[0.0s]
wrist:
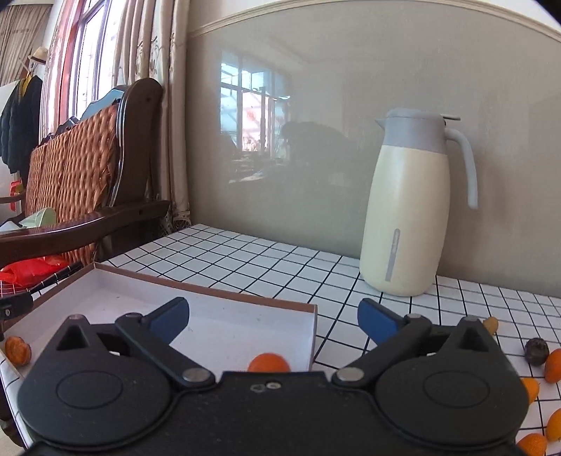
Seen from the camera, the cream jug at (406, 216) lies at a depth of 32.8 cm.
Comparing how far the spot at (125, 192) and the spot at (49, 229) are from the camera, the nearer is the spot at (49, 229).
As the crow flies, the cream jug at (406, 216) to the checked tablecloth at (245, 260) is 29.2 cm.
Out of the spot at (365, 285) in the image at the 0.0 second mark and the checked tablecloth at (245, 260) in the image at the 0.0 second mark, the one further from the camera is the checked tablecloth at (245, 260) in the image at the 0.0 second mark.
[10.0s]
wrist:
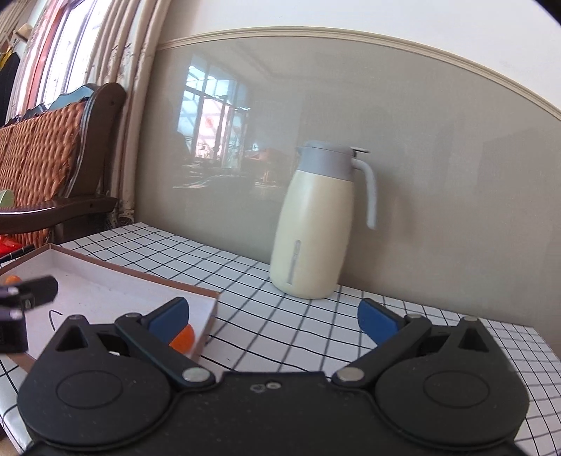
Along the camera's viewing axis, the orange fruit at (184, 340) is 26.7 cm out.
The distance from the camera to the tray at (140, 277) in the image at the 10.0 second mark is 34.9 cm.
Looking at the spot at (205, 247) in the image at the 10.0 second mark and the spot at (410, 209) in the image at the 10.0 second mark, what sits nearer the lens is the spot at (410, 209) in the image at the 10.0 second mark.
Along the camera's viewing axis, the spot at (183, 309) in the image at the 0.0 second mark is 11.7 cm out.
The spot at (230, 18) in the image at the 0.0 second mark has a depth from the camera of 50.1 cm.
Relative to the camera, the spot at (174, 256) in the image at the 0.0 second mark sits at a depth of 48.9 cm.
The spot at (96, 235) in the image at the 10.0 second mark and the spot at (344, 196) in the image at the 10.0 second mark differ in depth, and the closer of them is the spot at (344, 196) in the image at the 10.0 second mark.
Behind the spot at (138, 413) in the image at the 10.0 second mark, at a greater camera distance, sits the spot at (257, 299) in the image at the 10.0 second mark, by 40.2 cm.
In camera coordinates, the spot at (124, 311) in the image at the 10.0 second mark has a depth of 31.8 cm.
